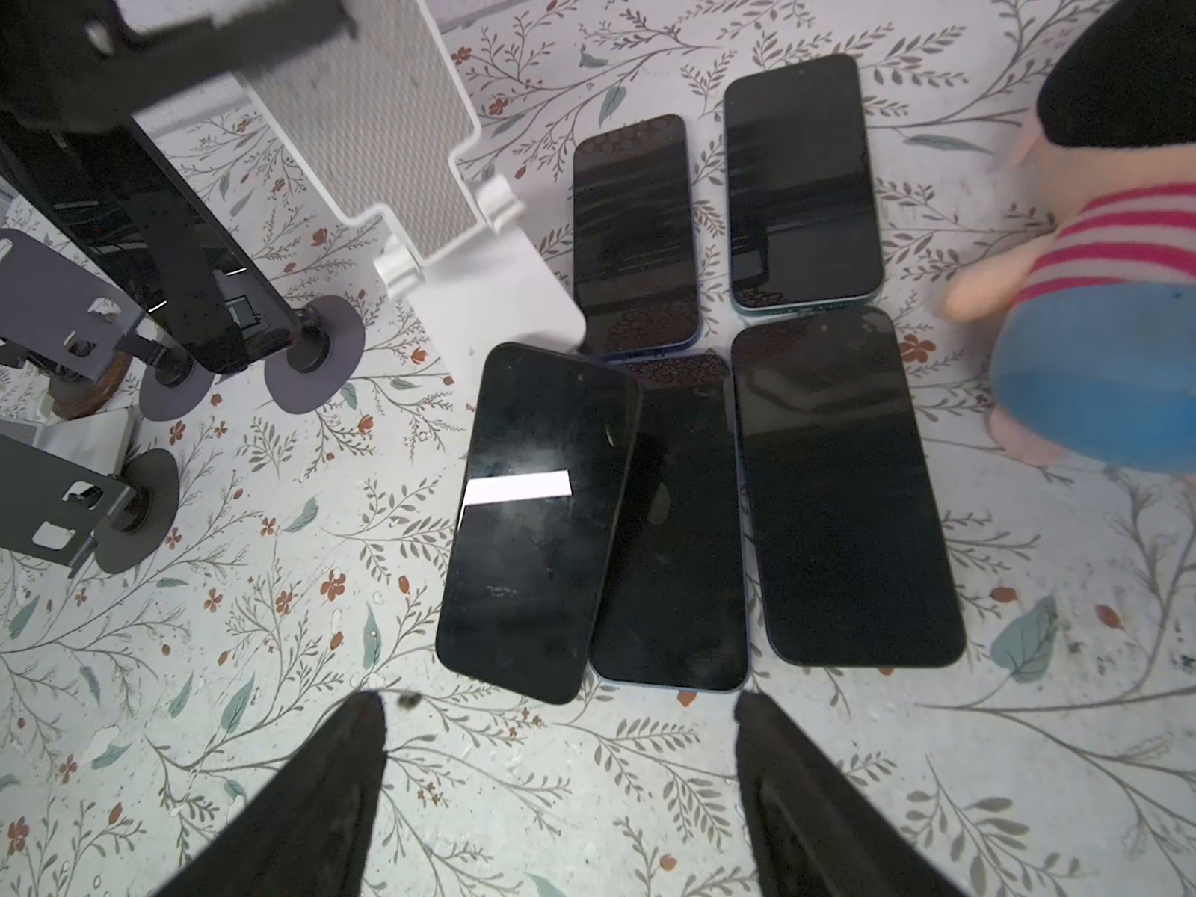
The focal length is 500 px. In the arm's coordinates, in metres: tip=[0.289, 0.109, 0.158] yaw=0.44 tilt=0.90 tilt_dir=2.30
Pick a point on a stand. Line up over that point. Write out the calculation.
Stand: pixel (375, 131)
Going straight down, the gripper lands at: (666, 677)
Offset right in the picture ≈ -0.068 m
Offset up in the picture ≈ 0.173 m
Picture right, in the arm's axes = (cos(yaw), sin(yaw)) = (cos(0.44), sin(0.44)) = (0.905, 0.426)
Picture up, in the arm's axes = (-sin(yaw), cos(yaw)) = (-0.426, 0.905)
Move = offset right * picture right + offset up * picture up = -0.068 * (0.905, 0.426) + 0.173 * (-0.426, 0.905) = (-0.135, 0.128) m
Goal = tip + move = (0.289, 0.109) + (-0.135, 0.128) = (0.154, 0.237) m
Length of the move = sqrt((-0.135)^2 + 0.128^2) = 0.186 m
Lined up before the move (within 0.02 m)? 0.186 >= 0.02, so no
